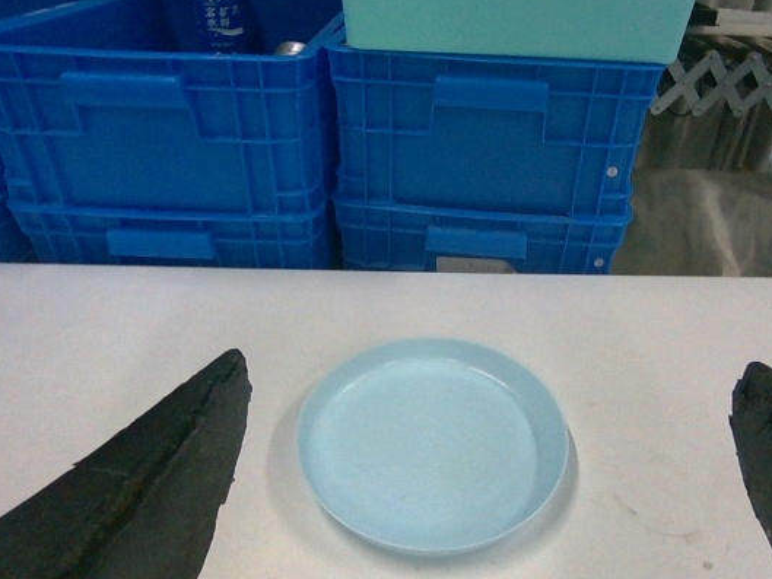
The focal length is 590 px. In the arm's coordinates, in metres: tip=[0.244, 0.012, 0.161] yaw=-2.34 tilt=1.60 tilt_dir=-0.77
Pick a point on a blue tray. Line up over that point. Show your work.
Blue tray: pixel (432, 445)
Spot straight below the gripper: below the picture
Error right in the picture ≈ -0.009 m
Error up in the picture ≈ 0.210 m
Picture right, in the arm's axes = (cos(yaw), sin(yaw)) = (cos(-2.34), sin(-2.34)) = (-0.696, -0.718)
Picture up, in the arm's axes = (-sin(yaw), cos(yaw)) = (0.718, -0.696)
Move = error right × picture right + error up × picture up = -0.009 × (-0.696, -0.718) + 0.210 × (0.718, -0.696) = (0.157, -0.140) m
Goal = tip + move = (0.244, 0.012) + (0.157, -0.140) = (0.401, -0.128) m
Distance to move = √(0.157² + (-0.140)²) = 0.210 m
Lined up before the move (within 0.02 m)? 0.210 ≥ 0.02, so no
